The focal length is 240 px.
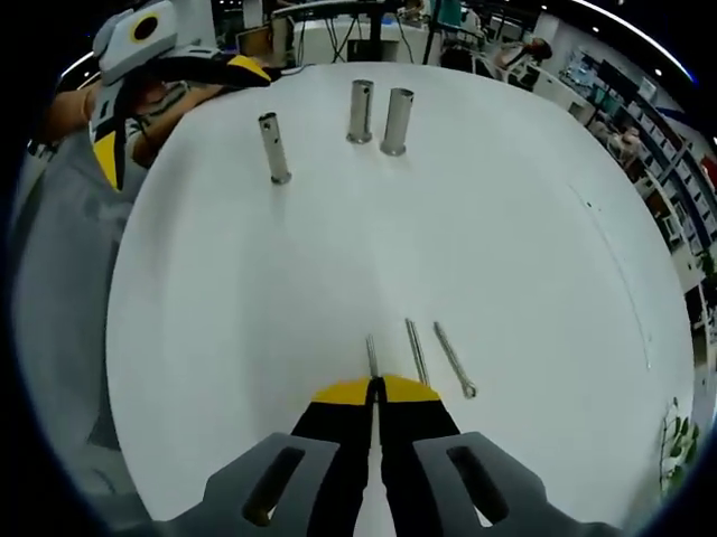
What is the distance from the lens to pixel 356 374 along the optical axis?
0.404 feet

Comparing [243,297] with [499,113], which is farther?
[499,113]

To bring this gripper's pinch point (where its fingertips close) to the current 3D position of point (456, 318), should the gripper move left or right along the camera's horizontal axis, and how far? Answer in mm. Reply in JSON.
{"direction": "right", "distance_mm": 51}

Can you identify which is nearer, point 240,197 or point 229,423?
point 229,423

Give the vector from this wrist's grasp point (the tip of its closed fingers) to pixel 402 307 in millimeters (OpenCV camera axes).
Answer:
(16, -42, 16)

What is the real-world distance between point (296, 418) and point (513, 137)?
0.41m

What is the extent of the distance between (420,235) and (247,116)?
0.28 m

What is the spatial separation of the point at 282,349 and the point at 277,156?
136 mm

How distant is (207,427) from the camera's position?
97 millimetres

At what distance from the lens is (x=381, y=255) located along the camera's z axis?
6.16 inches

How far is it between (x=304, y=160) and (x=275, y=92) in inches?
8.90

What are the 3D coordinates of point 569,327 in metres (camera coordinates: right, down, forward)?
(0.166, 0.044, 0.142)

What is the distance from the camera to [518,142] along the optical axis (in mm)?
257

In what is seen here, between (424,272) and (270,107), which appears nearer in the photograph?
(424,272)

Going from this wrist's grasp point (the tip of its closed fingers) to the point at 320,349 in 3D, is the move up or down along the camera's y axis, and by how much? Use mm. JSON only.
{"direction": "up", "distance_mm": 19}

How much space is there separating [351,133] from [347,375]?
0.695ft

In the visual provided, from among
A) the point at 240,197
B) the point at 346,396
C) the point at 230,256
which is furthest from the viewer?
the point at 240,197

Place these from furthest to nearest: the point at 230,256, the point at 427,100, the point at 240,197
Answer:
the point at 427,100, the point at 240,197, the point at 230,256

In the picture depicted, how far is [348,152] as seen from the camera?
20.3cm

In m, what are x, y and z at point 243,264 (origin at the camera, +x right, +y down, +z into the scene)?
(-0.086, -0.006, 0.146)

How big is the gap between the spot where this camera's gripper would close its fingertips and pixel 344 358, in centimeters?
2.3

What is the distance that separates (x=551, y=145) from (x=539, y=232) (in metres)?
0.27

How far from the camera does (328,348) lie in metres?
0.13

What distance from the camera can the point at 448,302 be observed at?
0.14 metres

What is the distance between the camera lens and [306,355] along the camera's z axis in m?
0.12

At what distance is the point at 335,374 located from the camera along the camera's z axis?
122mm

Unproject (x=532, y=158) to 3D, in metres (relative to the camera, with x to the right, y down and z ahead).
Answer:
(0.226, -0.160, 0.243)
